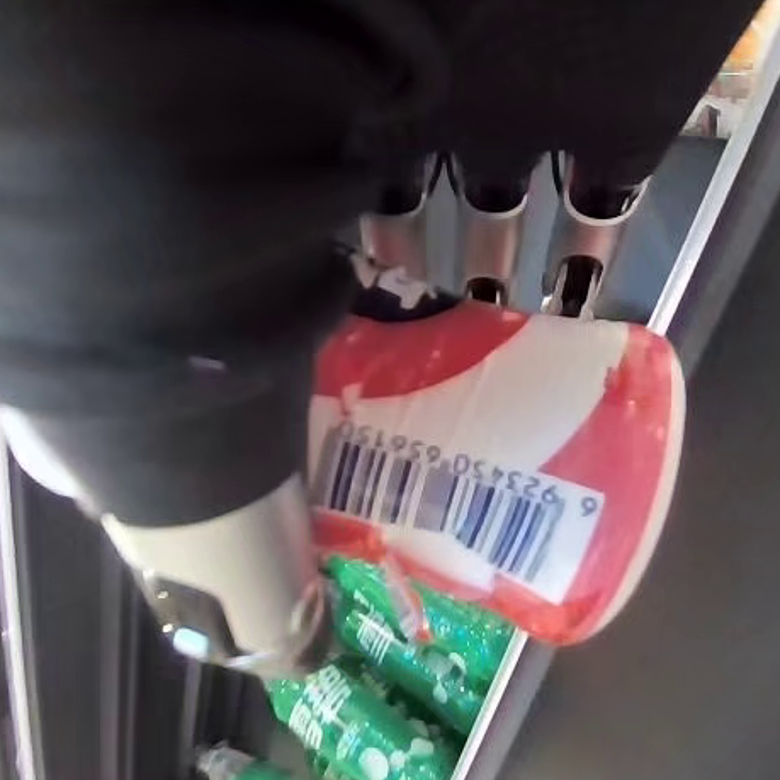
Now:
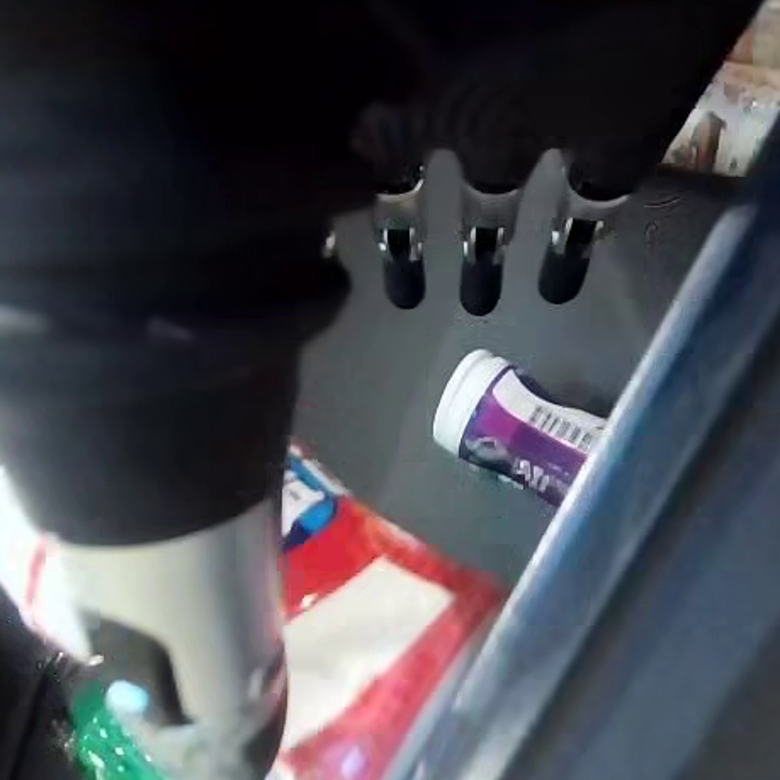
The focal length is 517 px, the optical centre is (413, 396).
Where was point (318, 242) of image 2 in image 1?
on the gripper
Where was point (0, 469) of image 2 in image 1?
on the gripper
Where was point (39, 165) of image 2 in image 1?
on the gripper
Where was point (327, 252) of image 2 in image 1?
on the gripper
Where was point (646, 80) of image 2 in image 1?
on the gripper
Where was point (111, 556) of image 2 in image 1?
on the gripper
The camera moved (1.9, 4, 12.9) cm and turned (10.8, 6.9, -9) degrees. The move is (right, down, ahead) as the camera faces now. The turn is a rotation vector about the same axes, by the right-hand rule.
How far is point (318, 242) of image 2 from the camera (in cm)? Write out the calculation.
Same point in image 1: it moves with the camera, so can't triangulate
Estimated depth ~ 5.8 cm
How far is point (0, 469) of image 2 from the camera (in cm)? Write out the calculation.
Same point in image 1: it moves with the camera, so can't triangulate
Estimated depth ~ 6.4 cm
